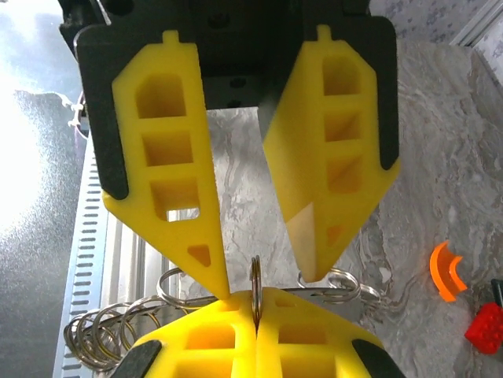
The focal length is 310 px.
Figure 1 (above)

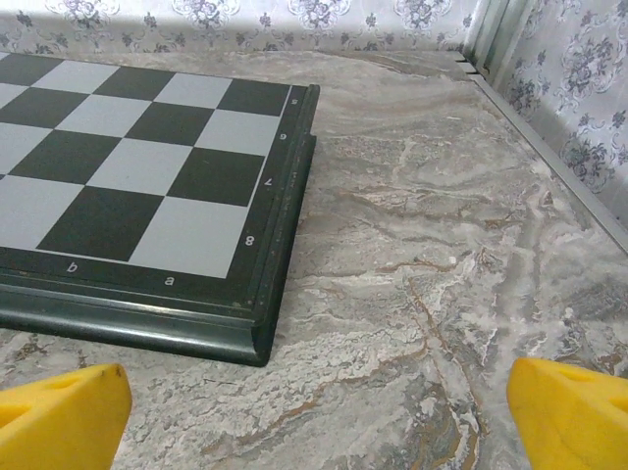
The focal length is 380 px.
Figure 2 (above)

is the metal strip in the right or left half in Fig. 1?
Left.
